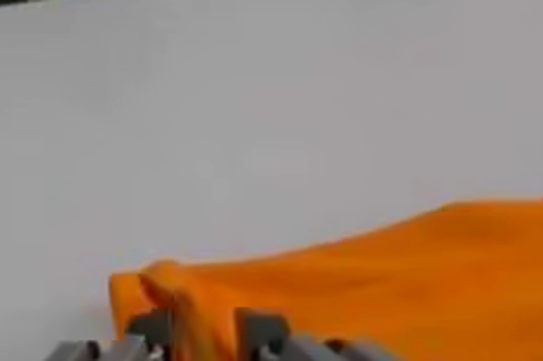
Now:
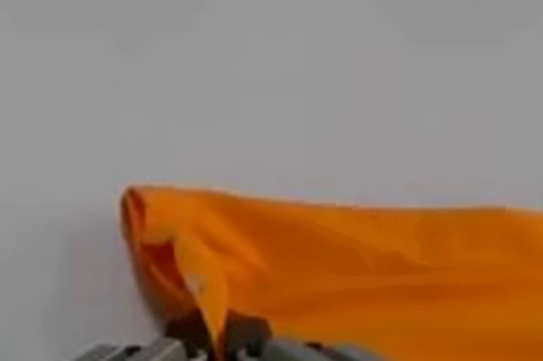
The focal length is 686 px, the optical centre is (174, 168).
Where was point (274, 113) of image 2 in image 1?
[239, 174]
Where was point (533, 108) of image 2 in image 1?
[478, 103]
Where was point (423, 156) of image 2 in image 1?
[386, 177]
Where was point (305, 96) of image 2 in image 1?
[265, 150]
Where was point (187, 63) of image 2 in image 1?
[150, 149]
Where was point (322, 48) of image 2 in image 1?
[271, 101]
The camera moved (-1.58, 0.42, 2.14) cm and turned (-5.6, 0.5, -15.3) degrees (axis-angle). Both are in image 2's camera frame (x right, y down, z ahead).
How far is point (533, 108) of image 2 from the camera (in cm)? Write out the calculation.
Same point in image 1: (478, 103)
Lens distortion: small
With the camera's turn undone = (478, 103) rotated by (5.6, -0.5, 15.3) degrees = (489, 118)
Disparity in x = 489 - 533 = -44 px
Pixels from centre = 489 - 174 = 315 px
Depth = (focal length × move right - pixels from centre × move ahead) / disparity = (686 × (-1.58) - 315 × 2.14) / (-44) = (-1083.88 - 674.1) / (-44) = -1757.98 / (-44) = 40.0 cm
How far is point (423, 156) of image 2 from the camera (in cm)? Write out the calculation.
Same point in image 1: (386, 177)
Lens distortion: small
With the camera's turn undone = (386, 177) rotated by (5.6, -0.5, 15.3) degrees = (378, 165)
Disparity in x = 378 - 423 = -45 px
Pixels from centre = 378 - 174 = 204 px
Depth = (focal length × move right - pixels from centre × move ahead) / disparity = (686 × (-1.58) - 204 × 2.14) / (-45) = (-1083.88 - 436.56) / (-45) = -1520.44 / (-45) = 33.8 cm
